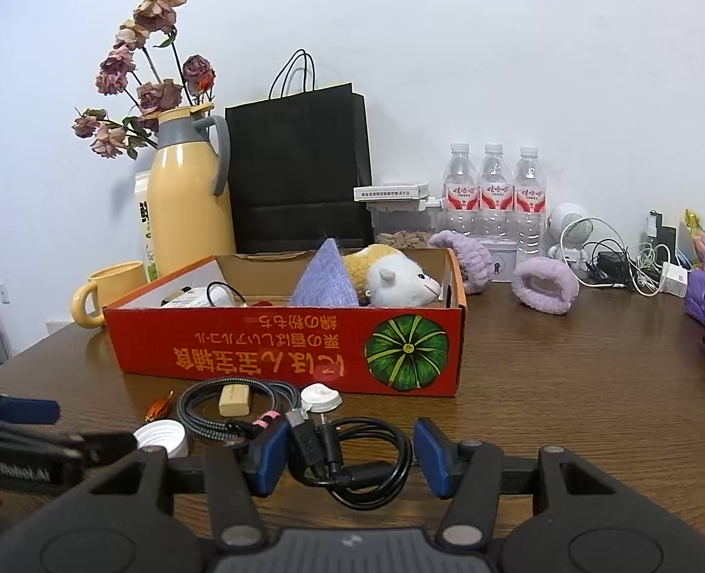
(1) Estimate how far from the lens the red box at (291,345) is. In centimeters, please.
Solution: 27 centimeters
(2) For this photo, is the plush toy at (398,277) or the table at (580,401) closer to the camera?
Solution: The table
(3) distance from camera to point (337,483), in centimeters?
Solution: 11 centimeters
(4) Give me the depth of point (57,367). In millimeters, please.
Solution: 344 millimeters
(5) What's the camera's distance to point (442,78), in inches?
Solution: 24 inches
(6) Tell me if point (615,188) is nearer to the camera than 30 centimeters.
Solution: No
